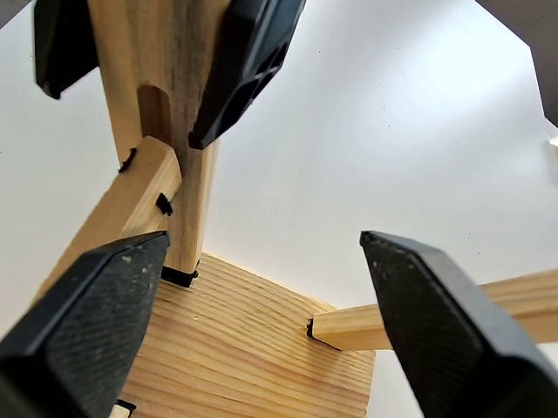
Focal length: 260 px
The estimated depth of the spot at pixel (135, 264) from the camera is 0.076 m.
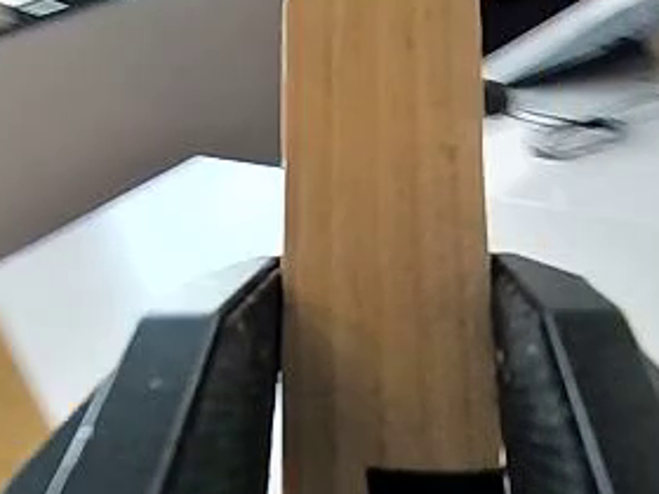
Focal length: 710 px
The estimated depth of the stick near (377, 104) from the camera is 0.099 m.
